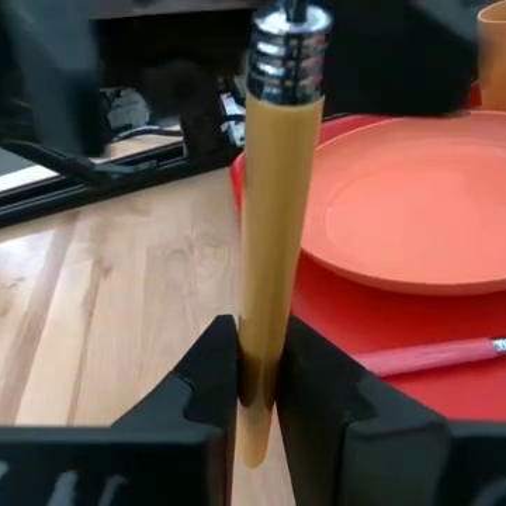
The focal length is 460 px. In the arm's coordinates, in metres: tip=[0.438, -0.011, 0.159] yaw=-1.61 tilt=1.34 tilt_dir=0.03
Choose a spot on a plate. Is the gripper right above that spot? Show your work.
Plate: at (464, 204)
Spot straight below the gripper: below the picture
Gap right in the picture: about 0.168 m
Gap up in the picture: about 0.248 m
Picture right, in the arm's axes = (cos(yaw), sin(yaw)) = (cos(-1.61), sin(-1.61)) = (-0.039, -0.999)
Picture up, in the arm's axes = (-sin(yaw), cos(yaw)) = (0.999, -0.039)
Move = gap right * picture right + gap up * picture up = 0.168 * (-0.039, -0.999) + 0.248 * (0.999, -0.039) = (0.241, -0.178) m
New position = tip + move = (0.438, -0.011) + (0.241, -0.178) = (0.679, -0.189) m
Distance to move = sqrt(0.241^2 + (-0.178)^2) = 0.300 m
Lined up (within 0.02 m)? 0.300 >= 0.02, so no
